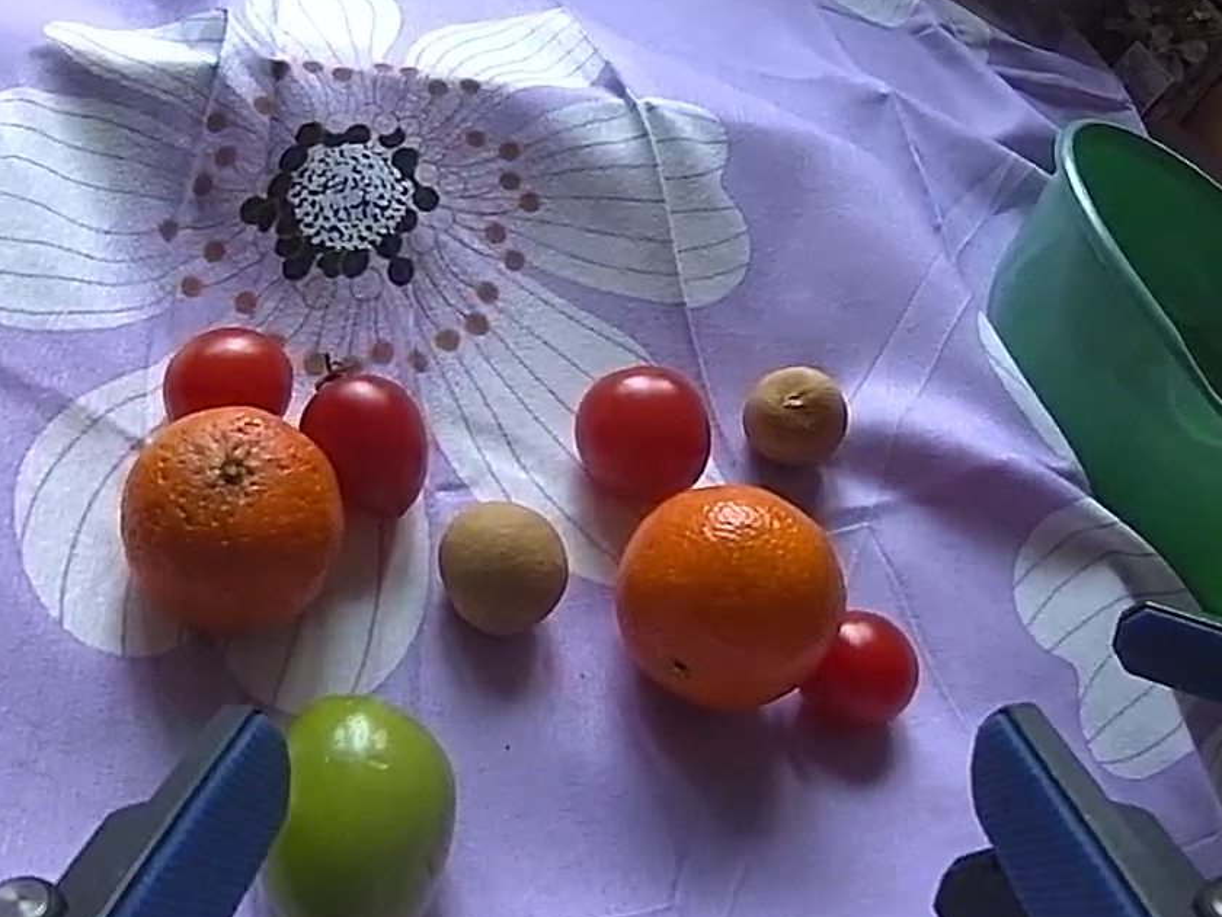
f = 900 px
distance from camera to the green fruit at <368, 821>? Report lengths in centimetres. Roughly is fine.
Roughly 12 cm.

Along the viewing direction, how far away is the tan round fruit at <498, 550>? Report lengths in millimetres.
Roughly 172 mm.

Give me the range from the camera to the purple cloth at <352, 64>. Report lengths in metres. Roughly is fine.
Roughly 0.23 m.

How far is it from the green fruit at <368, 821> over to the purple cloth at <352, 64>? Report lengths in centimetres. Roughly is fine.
Roughly 20 cm.

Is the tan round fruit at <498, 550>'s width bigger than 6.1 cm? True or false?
False.

